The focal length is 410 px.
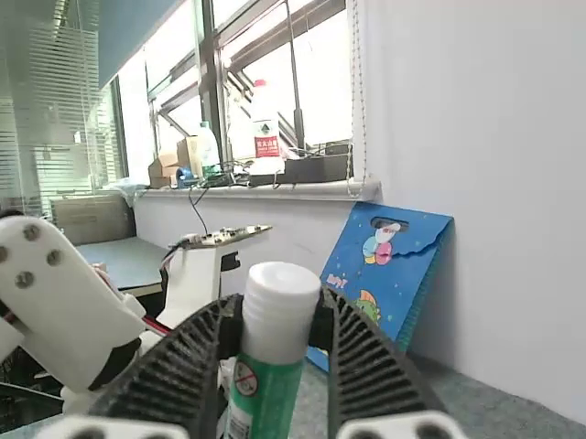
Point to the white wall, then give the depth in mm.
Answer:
(476, 137), 500 mm

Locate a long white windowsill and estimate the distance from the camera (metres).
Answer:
(302,191), 0.809 metres

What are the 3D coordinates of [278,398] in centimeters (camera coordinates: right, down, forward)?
(-0.3, 5.3, 12.2)

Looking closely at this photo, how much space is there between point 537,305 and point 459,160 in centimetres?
19.1

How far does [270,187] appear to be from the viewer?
921 millimetres

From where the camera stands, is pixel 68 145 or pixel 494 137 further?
pixel 68 145

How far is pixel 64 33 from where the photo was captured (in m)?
2.306

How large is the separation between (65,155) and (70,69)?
488mm

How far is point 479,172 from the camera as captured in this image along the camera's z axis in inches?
19.74

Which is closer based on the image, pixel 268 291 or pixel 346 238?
pixel 268 291

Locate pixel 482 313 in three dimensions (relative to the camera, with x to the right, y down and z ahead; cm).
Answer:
(24.3, 12.3, 52.2)

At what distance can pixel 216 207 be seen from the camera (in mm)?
1201

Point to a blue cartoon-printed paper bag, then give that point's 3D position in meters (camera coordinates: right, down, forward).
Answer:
(389, 275), at (0.140, 0.084, 0.576)

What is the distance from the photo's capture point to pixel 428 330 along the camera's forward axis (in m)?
0.594

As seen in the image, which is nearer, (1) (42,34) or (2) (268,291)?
(2) (268,291)

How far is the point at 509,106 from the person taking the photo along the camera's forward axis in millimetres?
462

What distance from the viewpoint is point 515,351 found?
49.3 cm

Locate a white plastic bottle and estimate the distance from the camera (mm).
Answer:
(266, 128), 1092 mm

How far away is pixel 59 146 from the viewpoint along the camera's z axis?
227.9 cm

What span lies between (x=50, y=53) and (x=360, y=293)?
240.1 cm

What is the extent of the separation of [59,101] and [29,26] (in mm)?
422
